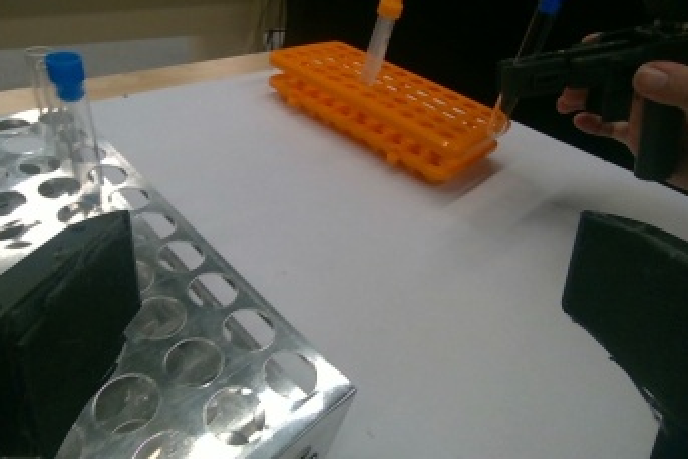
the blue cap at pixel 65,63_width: 1.4 cm
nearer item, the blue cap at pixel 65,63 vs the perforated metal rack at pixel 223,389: The perforated metal rack
